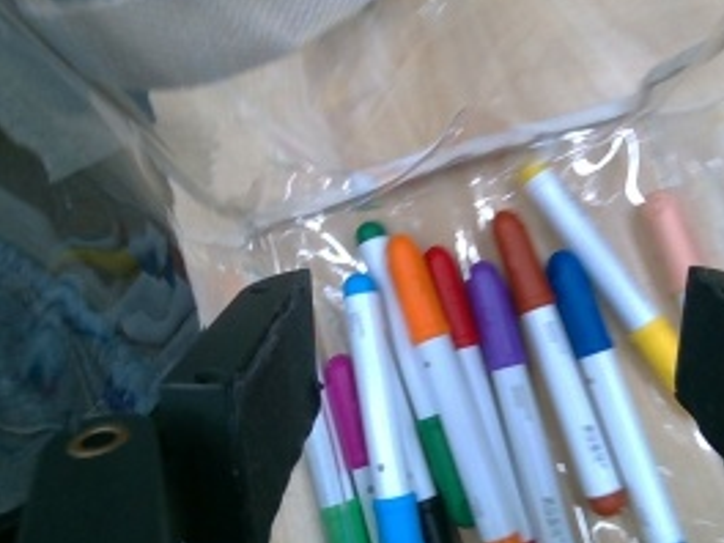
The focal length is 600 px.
estimated depth of the markers at (511,377) (inches) ... 9.5
nearer of the point at (119,26) and the point at (505,15) ... point at (119,26)
camera-to-point at (130,190) distance (inches) ... 14.3
